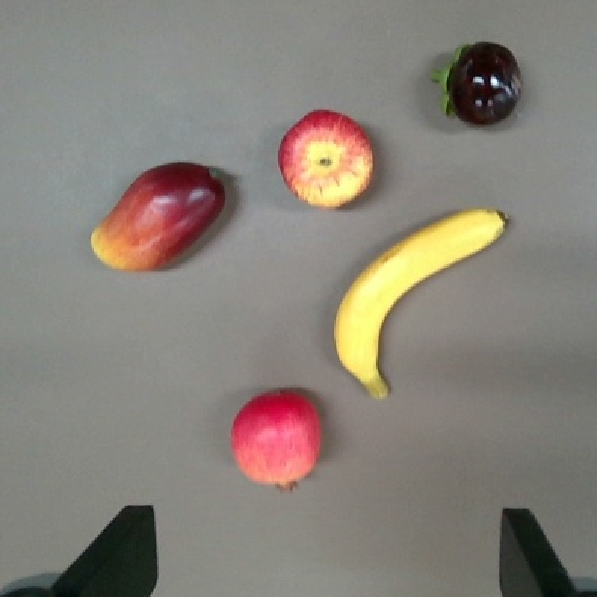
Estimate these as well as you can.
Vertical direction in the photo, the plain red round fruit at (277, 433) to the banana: up.
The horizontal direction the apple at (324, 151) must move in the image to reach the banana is right.
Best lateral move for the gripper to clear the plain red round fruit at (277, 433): right.
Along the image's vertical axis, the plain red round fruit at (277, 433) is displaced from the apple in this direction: down.
